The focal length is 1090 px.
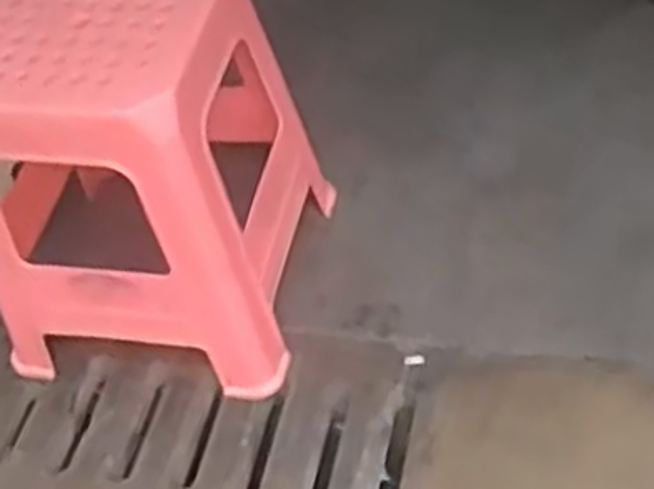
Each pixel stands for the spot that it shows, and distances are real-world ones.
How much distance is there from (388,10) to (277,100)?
0.649 metres

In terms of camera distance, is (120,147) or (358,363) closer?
(120,147)

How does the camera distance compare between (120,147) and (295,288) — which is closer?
(120,147)

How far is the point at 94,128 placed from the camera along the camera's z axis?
3.655 feet

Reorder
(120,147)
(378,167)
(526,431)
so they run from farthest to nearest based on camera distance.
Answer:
(378,167), (526,431), (120,147)

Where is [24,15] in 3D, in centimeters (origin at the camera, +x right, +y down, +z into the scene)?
(-32.3, -24.5, 118.2)

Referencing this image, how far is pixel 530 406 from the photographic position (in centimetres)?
135.7

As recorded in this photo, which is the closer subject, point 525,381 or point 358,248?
point 525,381

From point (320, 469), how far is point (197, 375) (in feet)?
0.733

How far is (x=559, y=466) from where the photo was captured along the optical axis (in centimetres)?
129.7

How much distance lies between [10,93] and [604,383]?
78.9cm

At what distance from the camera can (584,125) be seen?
1.678 m

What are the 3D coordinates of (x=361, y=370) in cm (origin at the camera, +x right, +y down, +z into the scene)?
(4.6, 16.3, 141.7)

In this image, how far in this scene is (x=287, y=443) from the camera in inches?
53.70

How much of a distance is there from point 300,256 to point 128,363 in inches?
10.46

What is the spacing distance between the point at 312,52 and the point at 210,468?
0.788 metres

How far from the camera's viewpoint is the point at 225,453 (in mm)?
1357

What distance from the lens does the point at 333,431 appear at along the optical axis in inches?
53.92

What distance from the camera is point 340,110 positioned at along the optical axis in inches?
67.75

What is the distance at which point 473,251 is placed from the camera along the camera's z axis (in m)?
1.509

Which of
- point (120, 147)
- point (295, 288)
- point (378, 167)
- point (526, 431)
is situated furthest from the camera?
point (378, 167)

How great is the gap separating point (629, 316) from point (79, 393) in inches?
28.70

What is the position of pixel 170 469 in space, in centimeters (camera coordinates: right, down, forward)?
(-18.8, 27.2, 134.5)
